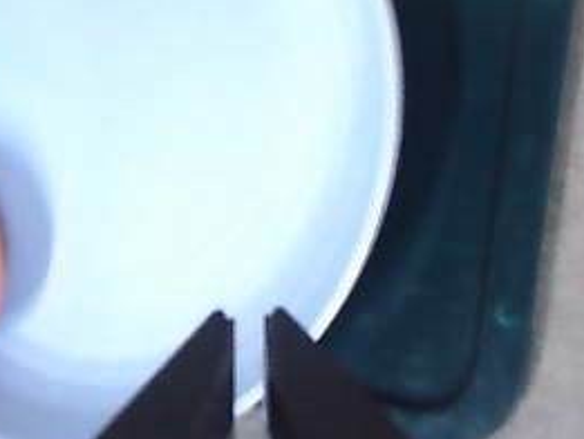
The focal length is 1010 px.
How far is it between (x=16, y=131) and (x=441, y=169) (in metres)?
0.14

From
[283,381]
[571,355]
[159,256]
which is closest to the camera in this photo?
[283,381]

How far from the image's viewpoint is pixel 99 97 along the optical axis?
311 millimetres

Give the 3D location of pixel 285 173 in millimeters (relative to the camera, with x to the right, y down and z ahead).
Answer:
(-2, -13, 288)

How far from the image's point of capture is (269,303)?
28.6cm

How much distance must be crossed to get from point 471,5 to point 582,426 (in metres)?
0.11

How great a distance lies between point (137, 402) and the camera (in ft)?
0.33

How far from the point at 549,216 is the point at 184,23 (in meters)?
0.12

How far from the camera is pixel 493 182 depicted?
0.27 meters

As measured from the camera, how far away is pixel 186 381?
0.340 ft

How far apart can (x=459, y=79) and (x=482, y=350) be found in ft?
0.23

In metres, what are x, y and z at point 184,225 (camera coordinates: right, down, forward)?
(-0.032, 0.002, 0.301)

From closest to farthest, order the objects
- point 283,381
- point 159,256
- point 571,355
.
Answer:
point 283,381 → point 571,355 → point 159,256

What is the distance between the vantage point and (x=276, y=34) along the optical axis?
11.30 inches

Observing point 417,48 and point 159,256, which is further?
point 159,256

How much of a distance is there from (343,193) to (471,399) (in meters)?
0.06

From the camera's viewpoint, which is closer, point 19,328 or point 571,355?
point 571,355

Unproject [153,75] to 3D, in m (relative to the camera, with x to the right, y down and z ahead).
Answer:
(-0.042, -0.044, 0.304)

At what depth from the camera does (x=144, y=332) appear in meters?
0.30

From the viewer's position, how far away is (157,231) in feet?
1.00

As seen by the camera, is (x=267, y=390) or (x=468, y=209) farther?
(x=468, y=209)

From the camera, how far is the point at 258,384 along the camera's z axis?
0.11 metres

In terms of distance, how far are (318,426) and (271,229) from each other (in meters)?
0.20
